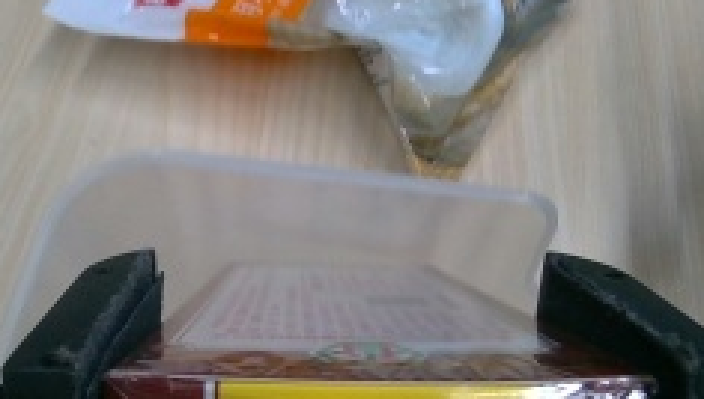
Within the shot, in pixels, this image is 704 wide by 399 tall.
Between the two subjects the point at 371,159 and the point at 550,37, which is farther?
the point at 550,37

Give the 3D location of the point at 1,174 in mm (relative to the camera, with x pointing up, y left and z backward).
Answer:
(11, 147, -261)

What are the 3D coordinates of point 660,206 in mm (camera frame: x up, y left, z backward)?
(-4, -128, -284)

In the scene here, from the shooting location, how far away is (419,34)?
0.949 ft

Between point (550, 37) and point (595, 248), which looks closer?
point (595, 248)

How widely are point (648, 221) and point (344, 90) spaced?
14.1 cm

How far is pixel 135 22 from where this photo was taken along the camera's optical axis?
0.276 metres

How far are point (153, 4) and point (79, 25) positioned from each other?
33mm

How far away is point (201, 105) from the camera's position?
289 mm

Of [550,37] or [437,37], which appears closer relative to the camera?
[437,37]

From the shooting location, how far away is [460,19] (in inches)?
11.55

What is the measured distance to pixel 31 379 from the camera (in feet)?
0.196

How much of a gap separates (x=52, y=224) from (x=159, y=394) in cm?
10.3

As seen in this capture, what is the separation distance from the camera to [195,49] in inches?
12.03

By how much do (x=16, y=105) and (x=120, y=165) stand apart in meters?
0.153

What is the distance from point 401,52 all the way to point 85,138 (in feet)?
0.455

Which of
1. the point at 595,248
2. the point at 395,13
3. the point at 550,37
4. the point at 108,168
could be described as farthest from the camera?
the point at 550,37

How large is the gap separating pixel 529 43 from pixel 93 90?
205 millimetres

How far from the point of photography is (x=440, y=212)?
0.170m

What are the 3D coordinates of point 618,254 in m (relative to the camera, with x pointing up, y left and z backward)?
(-0.023, -0.106, -0.269)

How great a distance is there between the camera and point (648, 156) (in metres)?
0.298

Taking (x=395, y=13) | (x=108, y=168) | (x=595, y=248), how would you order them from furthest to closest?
(x=395, y=13), (x=595, y=248), (x=108, y=168)

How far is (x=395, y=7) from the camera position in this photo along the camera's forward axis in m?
0.297
